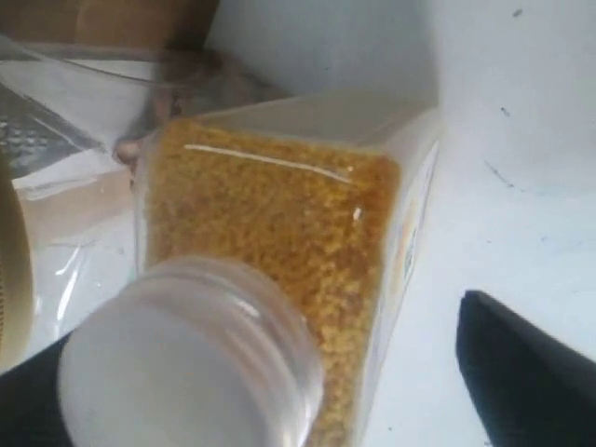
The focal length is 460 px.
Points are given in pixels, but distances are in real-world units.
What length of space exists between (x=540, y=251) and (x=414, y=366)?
8.6 centimetres

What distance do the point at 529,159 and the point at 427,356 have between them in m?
0.108

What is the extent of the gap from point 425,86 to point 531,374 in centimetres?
12.7

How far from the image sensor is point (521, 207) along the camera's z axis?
187mm

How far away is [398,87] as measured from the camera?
191mm

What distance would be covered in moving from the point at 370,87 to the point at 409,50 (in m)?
0.021

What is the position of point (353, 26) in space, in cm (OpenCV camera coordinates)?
(2.4, -7.4, 19.3)

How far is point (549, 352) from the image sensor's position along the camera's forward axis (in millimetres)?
86

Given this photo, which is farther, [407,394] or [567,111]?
[407,394]

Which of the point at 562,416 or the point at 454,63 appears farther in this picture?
the point at 454,63

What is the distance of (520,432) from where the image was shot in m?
0.090

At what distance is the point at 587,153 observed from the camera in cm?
16.3

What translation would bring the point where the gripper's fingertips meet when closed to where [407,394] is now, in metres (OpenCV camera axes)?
(0.056, 0.067, 0.118)

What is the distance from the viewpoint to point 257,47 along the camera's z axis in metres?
0.218

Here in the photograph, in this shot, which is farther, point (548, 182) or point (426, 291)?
point (426, 291)

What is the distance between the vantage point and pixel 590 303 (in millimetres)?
181

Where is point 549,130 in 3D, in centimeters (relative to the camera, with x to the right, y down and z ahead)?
(9.2, -2.6, 16.7)

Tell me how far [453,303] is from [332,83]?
115mm

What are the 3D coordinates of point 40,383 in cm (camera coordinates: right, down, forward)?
(-4.3, 3.0, 7.8)

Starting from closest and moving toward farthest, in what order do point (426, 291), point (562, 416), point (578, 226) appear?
1. point (562, 416)
2. point (578, 226)
3. point (426, 291)

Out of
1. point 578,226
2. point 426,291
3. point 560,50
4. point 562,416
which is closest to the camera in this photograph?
point 562,416

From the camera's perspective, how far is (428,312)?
0.725 ft

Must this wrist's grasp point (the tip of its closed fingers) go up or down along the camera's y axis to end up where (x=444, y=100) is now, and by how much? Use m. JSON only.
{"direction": "up", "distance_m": 0.073}

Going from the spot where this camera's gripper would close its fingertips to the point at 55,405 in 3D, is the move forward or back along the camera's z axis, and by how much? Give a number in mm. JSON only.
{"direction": "back", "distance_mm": 42}

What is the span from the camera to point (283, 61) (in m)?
0.213

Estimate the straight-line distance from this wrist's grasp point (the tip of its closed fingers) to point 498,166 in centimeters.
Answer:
11.2

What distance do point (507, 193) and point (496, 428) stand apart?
111 millimetres
